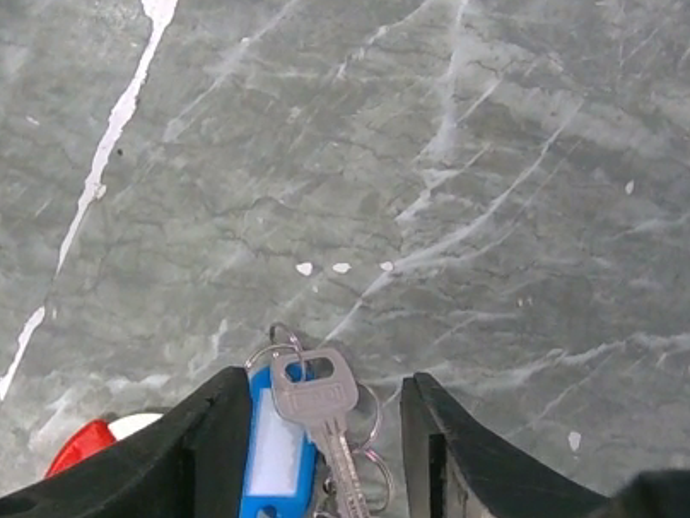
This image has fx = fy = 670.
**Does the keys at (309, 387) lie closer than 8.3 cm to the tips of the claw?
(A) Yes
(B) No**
(A) Yes

